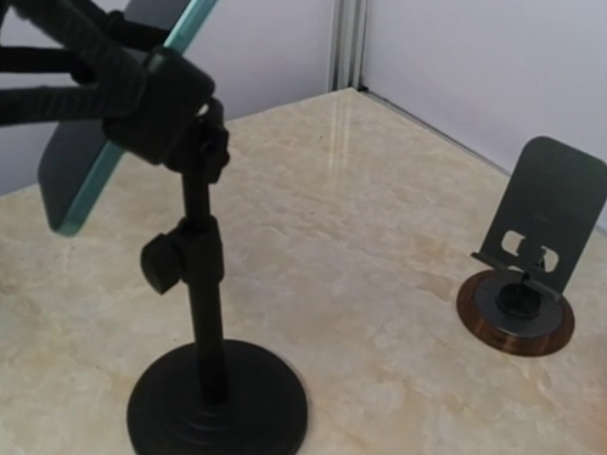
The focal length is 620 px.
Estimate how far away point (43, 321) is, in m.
0.434
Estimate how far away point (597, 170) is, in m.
0.386
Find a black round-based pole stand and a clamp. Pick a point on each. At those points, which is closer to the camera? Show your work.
Black round-based pole stand: pixel (215, 414), depth ≈ 36.5 cm
Clamp: pixel (163, 93), depth ≈ 18.9 cm
Comparison: 18.9 < 36.5
Closer: clamp
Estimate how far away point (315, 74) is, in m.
0.789
